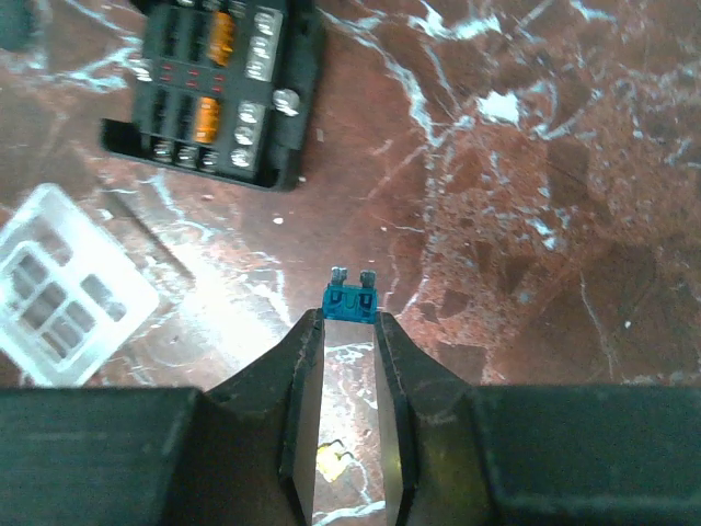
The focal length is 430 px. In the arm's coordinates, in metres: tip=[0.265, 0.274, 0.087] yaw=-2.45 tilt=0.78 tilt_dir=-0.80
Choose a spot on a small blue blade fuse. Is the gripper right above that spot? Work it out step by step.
Small blue blade fuse: pixel (346, 301)
Where the gripper would land: (336, 318)
Error right in the picture: about 0.004 m
Error up in the picture: about 0.007 m
Picture right, in the arm's axes = (cos(yaw), sin(yaw)) = (cos(-2.45), sin(-2.45)) = (-0.770, -0.638)
Picture up, in the arm's axes = (-sin(yaw), cos(yaw)) = (0.638, -0.770)
Move = error right * picture right + error up * picture up = 0.004 * (-0.770, -0.638) + 0.007 * (0.638, -0.770) = (0.001, -0.008) m
Target = tip + move = (0.265, 0.274) + (0.001, -0.008) = (0.266, 0.266) m
Length of the move = sqrt(0.001^2 + (-0.008)^2) = 0.008 m
Lined up (within 0.02 m)? 0.008 < 0.02, so yes
